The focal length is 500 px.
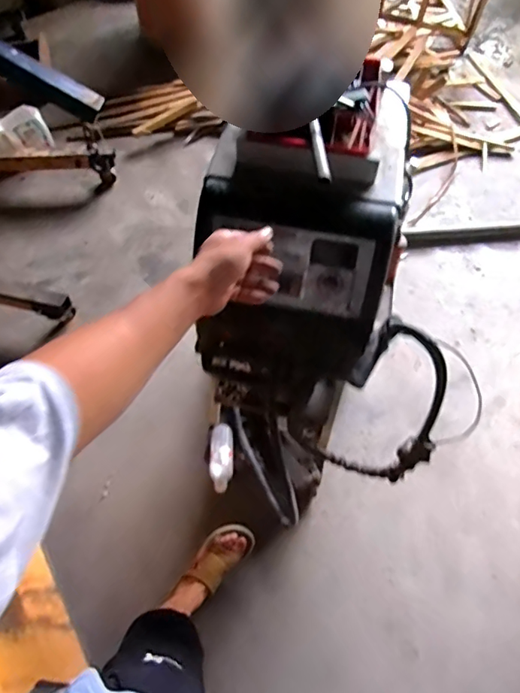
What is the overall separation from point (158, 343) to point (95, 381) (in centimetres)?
8.2

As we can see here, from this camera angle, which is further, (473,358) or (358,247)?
(473,358)

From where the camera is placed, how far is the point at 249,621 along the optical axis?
1.369 m

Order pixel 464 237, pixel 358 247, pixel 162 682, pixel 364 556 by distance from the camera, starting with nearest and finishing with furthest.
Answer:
pixel 162 682
pixel 358 247
pixel 364 556
pixel 464 237

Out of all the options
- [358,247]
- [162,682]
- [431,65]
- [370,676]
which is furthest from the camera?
[431,65]

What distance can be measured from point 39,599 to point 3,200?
1576 millimetres

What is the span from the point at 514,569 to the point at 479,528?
0.129 metres

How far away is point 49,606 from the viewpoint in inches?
43.88

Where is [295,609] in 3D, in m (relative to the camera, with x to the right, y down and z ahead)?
(0.098, 0.718, 1.356)

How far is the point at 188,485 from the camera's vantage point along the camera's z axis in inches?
56.05

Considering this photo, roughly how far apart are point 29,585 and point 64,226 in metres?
1.408

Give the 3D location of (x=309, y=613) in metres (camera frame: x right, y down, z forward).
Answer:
(0.135, 0.722, 1.341)

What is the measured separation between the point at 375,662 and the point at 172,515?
2.093 ft

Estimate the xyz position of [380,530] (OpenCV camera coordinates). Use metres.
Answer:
(0.335, 0.510, 1.377)

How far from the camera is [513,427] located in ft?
5.028

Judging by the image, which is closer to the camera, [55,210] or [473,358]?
[473,358]

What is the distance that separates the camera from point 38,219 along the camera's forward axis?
6.582ft

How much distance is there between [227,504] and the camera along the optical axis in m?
1.389

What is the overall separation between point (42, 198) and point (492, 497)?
1974mm

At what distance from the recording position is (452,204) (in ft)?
6.733

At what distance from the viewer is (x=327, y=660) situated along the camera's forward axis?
127.5 cm

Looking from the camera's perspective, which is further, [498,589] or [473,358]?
[473,358]

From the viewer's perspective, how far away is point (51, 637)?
1.037 meters
